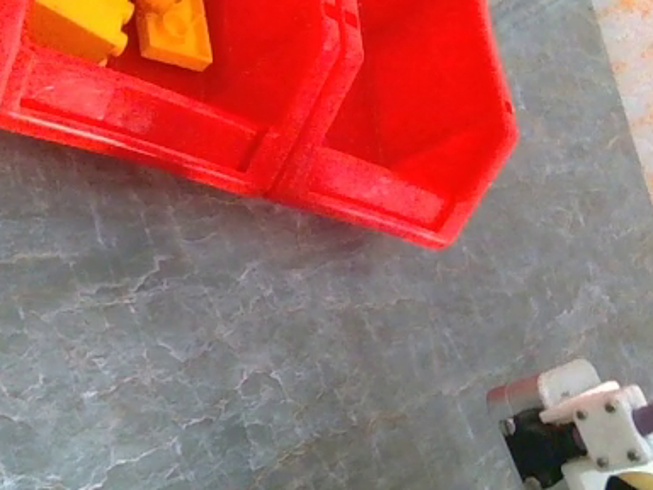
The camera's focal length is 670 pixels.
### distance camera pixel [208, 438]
9.9 in

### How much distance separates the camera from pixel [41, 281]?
8.8 in

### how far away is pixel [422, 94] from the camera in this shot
14.7 in

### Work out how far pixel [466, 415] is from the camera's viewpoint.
14.6 in

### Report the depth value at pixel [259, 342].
11.2 in

